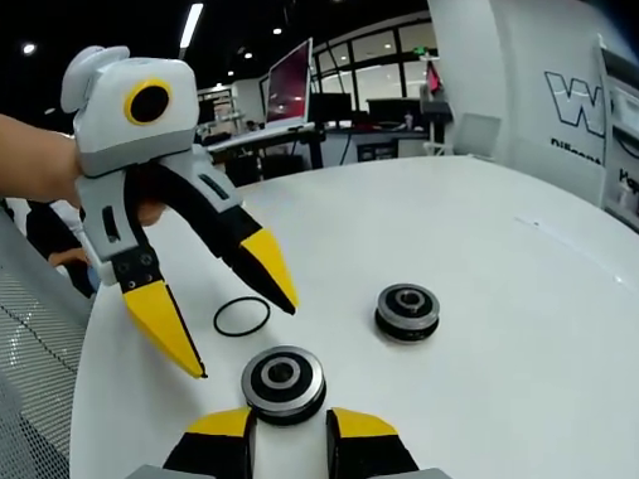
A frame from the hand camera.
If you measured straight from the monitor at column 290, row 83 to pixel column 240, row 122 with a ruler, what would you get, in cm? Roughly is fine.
406
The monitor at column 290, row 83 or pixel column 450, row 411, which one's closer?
pixel column 450, row 411
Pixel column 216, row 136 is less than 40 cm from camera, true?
no
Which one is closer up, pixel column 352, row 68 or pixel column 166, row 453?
pixel column 166, row 453
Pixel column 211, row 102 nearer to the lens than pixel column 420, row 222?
no
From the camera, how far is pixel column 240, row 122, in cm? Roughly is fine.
416
